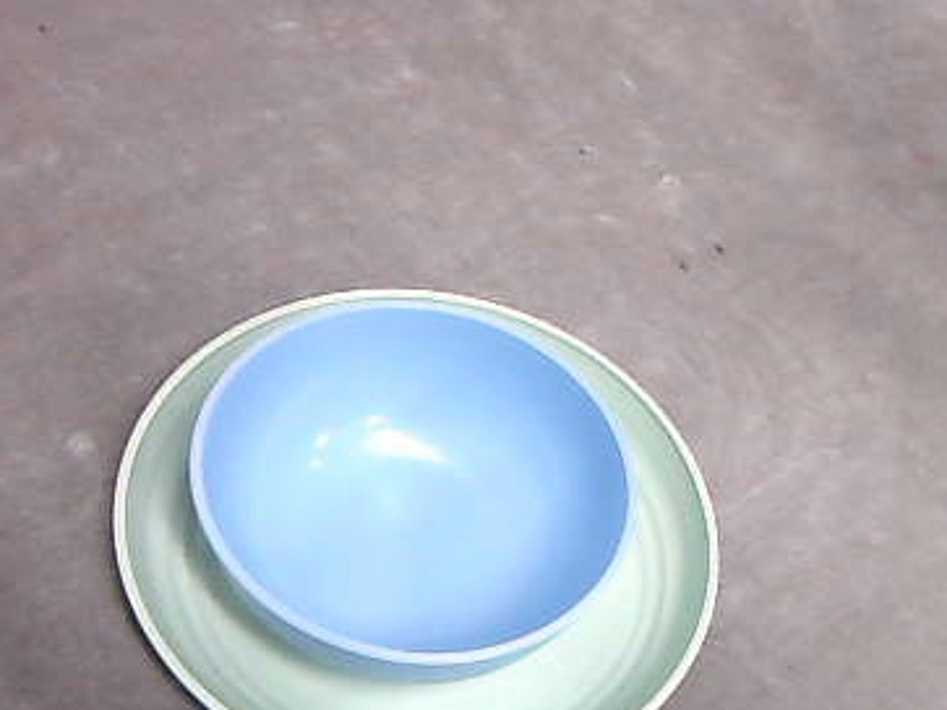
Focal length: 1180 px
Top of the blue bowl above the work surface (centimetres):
4.9
